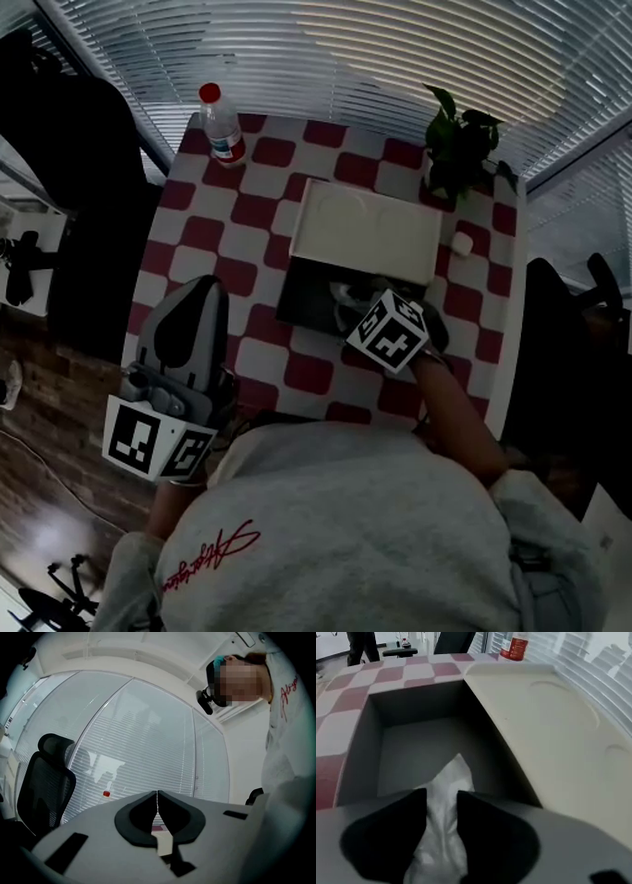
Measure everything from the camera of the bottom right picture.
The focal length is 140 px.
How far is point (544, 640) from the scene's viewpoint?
0.34 metres

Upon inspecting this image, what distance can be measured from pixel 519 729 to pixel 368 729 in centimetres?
14.0

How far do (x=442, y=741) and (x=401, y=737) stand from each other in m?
0.05

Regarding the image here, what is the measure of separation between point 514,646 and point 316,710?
0.45 m

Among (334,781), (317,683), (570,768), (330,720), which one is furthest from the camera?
(317,683)

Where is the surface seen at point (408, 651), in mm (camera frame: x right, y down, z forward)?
(-427, -719, 698)

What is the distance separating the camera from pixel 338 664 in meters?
1.66

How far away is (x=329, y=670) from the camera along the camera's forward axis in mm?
1477

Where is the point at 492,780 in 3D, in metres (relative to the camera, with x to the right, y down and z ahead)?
(0.019, 0.023, 0.152)

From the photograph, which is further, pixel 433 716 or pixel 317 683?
pixel 317 683

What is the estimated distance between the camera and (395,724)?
0.16 m

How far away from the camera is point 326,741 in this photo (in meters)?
0.13

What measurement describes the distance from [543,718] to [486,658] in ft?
1.26

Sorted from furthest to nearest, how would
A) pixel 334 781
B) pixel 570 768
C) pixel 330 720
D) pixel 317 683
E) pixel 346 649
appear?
pixel 346 649
pixel 317 683
pixel 330 720
pixel 334 781
pixel 570 768

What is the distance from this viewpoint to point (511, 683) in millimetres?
135

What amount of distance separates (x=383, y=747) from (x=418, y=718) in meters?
0.06

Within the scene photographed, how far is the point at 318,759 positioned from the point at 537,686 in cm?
28.7

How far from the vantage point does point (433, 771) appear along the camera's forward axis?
0.14 metres

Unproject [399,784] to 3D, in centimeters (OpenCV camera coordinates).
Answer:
(-7.3, 3.0, 13.0)

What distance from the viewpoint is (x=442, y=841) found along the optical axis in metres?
0.12

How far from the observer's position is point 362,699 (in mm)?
188

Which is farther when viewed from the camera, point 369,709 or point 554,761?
point 369,709

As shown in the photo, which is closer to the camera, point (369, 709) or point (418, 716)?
point (369, 709)
